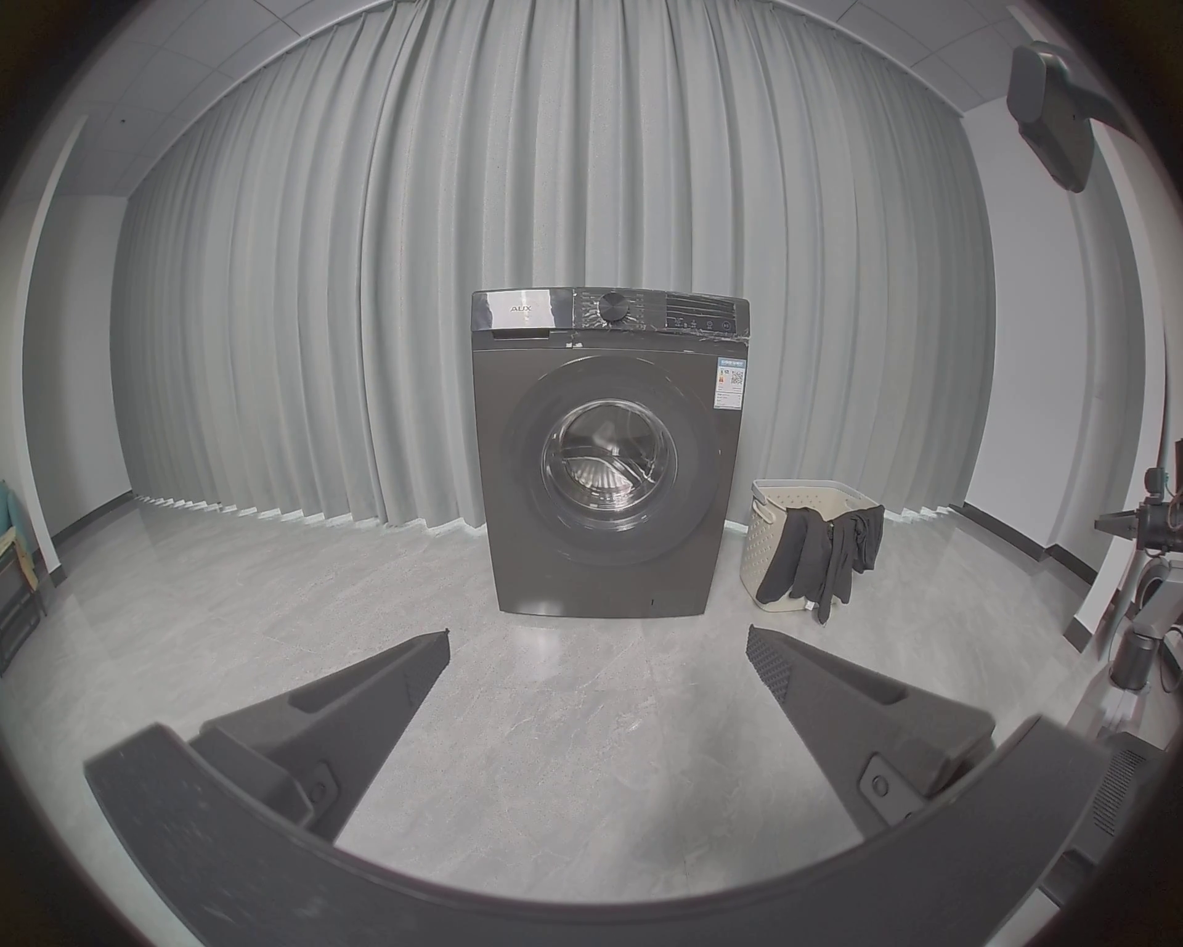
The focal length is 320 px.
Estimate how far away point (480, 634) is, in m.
0.792
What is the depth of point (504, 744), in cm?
51.0
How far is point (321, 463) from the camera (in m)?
1.214
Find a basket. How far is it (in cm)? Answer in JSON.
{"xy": [832, 498], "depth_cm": 95.7}
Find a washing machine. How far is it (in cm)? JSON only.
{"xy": [610, 396], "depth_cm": 65.7}
